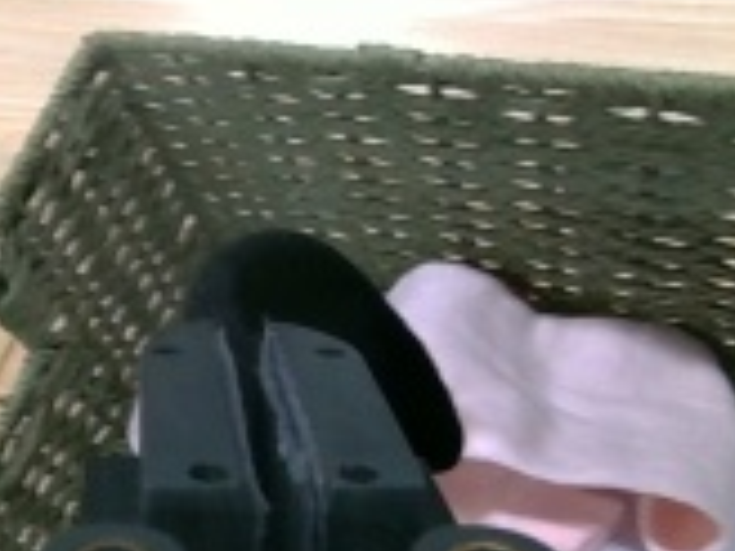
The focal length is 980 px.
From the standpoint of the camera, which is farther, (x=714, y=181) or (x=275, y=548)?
(x=714, y=181)

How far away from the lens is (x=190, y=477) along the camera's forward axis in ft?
0.266

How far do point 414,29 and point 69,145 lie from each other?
0.182 meters

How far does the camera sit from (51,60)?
0.479 meters

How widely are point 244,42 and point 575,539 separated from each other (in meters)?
0.160

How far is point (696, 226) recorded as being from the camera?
0.874 feet

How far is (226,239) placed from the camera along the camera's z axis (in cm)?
37.5

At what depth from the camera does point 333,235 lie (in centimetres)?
34.3

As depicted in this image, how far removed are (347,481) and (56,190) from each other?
0.232m

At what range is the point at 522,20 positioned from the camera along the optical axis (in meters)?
0.411

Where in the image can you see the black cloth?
[329, 311]

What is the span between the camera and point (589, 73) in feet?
0.778

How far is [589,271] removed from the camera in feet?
0.994

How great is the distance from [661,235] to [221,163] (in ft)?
0.447

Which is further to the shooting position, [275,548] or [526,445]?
[526,445]

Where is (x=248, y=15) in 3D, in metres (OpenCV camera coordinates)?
(-0.056, -0.119, 0.454)

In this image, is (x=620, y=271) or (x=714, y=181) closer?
(x=714, y=181)

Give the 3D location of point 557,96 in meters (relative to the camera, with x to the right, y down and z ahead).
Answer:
(0.042, -0.041, 0.245)
